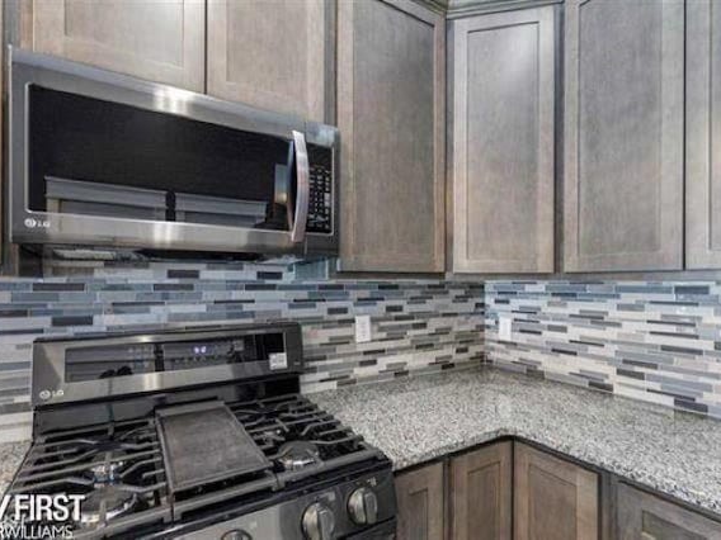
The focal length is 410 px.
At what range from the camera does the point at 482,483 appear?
123 centimetres

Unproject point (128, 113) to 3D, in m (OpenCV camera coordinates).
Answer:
(-0.53, -0.36, 0.94)

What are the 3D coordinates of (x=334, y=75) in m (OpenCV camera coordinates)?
(-0.08, -0.62, 1.31)

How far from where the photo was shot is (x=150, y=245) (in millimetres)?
971

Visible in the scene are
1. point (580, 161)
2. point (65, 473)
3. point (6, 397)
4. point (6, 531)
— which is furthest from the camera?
point (580, 161)

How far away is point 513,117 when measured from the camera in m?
1.49

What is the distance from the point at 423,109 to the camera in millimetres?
1502

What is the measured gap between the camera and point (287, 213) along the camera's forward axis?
114 cm

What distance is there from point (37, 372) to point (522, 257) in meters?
1.53

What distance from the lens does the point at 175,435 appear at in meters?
1.06

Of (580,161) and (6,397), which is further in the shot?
(580,161)

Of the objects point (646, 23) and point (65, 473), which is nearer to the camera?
point (65, 473)

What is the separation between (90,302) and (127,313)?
0.34ft

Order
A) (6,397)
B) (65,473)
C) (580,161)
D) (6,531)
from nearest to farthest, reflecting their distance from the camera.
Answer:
(6,531) < (65,473) < (6,397) < (580,161)

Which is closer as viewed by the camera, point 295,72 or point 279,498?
point 279,498

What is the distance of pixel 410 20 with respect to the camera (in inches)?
57.8

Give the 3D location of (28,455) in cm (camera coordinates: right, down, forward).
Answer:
(-80, 45, 99)

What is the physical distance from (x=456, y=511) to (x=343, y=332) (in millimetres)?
754

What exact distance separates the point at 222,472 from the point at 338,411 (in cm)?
59

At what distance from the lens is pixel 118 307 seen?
127 centimetres

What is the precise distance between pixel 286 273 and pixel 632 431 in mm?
1228

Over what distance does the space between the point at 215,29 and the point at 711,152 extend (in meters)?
1.33

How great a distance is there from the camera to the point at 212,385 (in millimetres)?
1327
